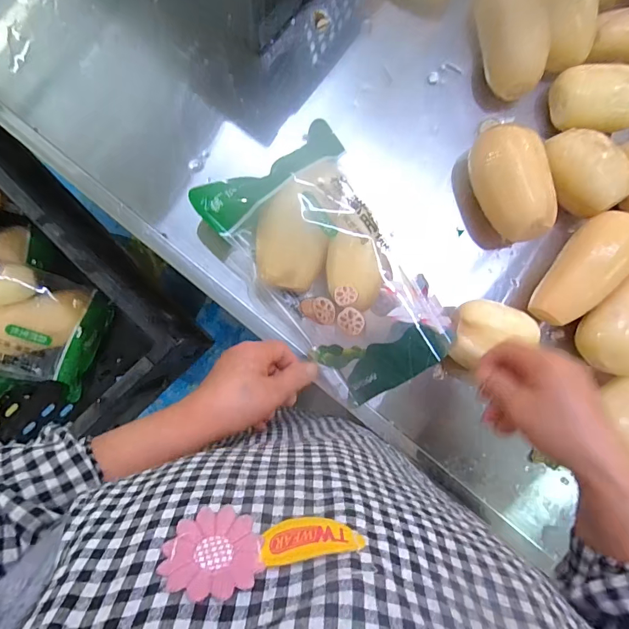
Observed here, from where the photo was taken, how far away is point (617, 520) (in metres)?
0.272

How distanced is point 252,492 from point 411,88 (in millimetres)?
502

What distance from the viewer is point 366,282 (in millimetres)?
411

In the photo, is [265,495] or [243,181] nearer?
[265,495]

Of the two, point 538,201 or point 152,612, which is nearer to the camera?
point 152,612

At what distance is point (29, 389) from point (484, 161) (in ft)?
2.350

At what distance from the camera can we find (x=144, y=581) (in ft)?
0.486

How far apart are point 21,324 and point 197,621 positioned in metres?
0.548

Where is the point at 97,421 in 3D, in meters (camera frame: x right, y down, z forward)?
(-0.227, 0.112, 0.428)

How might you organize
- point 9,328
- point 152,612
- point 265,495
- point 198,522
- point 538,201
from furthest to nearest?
1. point 9,328
2. point 538,201
3. point 265,495
4. point 198,522
5. point 152,612

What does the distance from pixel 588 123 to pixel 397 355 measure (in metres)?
0.359

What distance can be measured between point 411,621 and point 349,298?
28.2 cm

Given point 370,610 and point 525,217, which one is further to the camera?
point 525,217

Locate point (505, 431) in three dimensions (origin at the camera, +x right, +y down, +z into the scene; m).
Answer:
(0.166, 0.102, 0.357)

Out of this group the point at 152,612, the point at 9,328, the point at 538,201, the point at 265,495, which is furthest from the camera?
the point at 9,328

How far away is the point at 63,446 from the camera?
293 mm

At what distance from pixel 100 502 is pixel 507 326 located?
0.383 metres

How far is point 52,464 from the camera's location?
284 mm

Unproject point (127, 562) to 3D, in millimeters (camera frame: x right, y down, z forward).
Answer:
(-72, 95, 156)

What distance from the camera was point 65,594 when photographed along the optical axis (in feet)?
0.477

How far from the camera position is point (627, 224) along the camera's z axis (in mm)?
439

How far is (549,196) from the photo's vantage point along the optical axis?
0.429 metres

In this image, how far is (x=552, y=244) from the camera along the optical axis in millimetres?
510
